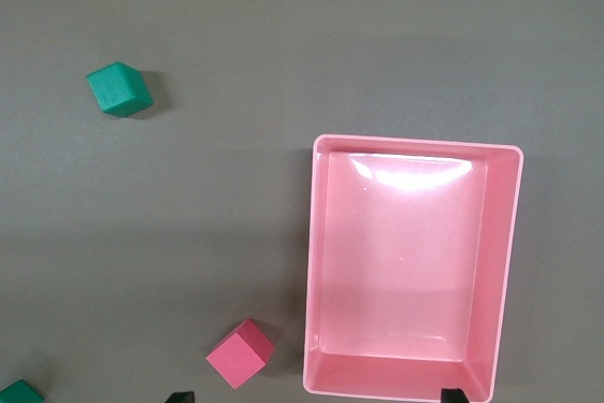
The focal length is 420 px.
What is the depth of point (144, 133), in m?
0.579
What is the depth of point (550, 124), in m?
0.556
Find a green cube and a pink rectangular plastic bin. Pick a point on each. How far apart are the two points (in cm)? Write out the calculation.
Green cube: at (118, 85), depth: about 52.2 cm
Pink rectangular plastic bin: at (412, 216), depth: about 58.2 cm
Difference in the image plane: about 41.3 cm
Depth difference = 58.2 - 52.2 = 6.0 cm
Straight-line distance = sqrt(difference in the image plane^2 + depth difference^2) = sqrt(41.3^2 + 6.0^2) = 41.7 cm
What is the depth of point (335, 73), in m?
0.555
